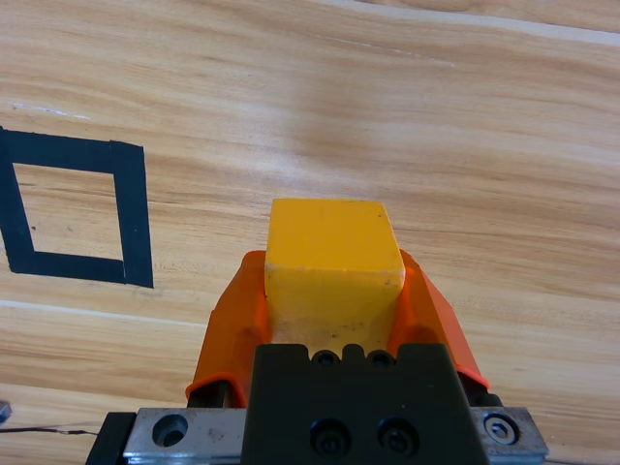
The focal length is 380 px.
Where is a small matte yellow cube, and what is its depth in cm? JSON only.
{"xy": [334, 268], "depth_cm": 11.9}
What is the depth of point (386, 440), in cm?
6.9
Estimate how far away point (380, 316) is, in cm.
12.7
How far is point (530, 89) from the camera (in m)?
0.201
